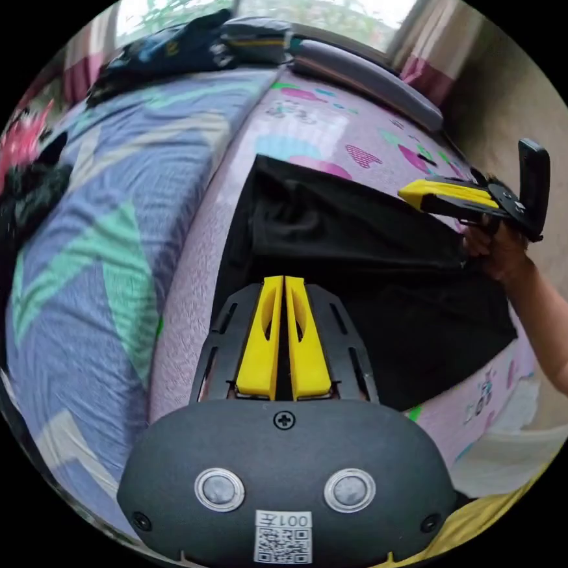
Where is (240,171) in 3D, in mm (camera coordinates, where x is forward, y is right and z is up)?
(283, -78, 196)

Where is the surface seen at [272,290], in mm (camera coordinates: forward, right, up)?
(110, -7, -4)

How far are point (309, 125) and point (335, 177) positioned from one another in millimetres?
221

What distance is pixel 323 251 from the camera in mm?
266

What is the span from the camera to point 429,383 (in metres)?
0.237

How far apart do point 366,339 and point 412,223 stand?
29.4cm

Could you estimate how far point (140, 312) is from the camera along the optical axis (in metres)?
0.148

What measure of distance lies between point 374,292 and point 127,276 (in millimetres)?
313

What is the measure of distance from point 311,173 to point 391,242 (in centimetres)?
19.8

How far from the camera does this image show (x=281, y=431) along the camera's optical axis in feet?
0.144

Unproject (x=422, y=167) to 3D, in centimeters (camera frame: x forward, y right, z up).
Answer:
(46.0, 49.2, 41.5)

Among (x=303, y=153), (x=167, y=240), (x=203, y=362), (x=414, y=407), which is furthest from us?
(x=303, y=153)

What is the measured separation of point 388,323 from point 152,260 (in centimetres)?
31.7

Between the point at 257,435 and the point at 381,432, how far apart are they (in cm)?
3.8

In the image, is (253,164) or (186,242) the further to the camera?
(253,164)

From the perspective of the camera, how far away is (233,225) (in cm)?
25.0

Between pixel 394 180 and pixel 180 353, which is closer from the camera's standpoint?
pixel 180 353

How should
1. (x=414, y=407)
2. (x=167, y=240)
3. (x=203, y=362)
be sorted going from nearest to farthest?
(x=203, y=362), (x=167, y=240), (x=414, y=407)

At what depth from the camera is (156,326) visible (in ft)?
0.585

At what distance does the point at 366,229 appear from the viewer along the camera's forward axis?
0.297 meters

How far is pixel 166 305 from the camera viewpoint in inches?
7.94

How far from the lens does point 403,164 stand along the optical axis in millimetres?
422
